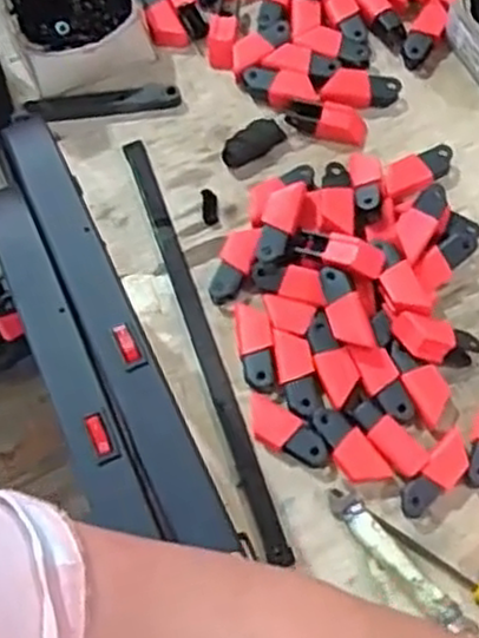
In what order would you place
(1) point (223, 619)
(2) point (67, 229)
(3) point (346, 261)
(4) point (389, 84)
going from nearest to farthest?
(1) point (223, 619)
(2) point (67, 229)
(3) point (346, 261)
(4) point (389, 84)

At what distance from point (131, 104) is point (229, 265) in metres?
0.23

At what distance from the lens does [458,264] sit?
82.5 cm

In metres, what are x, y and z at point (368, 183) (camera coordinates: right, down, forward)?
(0.127, -0.134, 0.818)

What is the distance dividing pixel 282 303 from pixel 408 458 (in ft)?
0.60

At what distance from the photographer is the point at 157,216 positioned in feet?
2.84

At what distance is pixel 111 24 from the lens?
0.89 meters

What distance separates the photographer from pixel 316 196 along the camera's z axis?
2.723ft

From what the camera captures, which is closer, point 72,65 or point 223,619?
point 223,619

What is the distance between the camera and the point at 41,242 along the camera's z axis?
1.709 ft

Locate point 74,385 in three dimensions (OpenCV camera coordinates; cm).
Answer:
(-9.3, 3.6, 49.0)

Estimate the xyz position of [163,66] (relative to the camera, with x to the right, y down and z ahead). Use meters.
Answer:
(-0.086, -0.285, 0.938)

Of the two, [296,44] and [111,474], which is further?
[296,44]

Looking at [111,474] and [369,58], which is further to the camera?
[369,58]

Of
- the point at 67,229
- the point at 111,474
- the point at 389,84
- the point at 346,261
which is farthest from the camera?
the point at 389,84

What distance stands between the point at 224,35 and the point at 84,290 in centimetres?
51.1

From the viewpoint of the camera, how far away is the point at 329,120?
868mm

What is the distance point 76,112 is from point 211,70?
155 millimetres

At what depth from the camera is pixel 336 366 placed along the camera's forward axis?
78.0 centimetres

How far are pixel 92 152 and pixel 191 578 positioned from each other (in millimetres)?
645

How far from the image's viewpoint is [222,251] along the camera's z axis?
2.731ft

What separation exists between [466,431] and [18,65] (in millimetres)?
636

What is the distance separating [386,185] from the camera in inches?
32.89
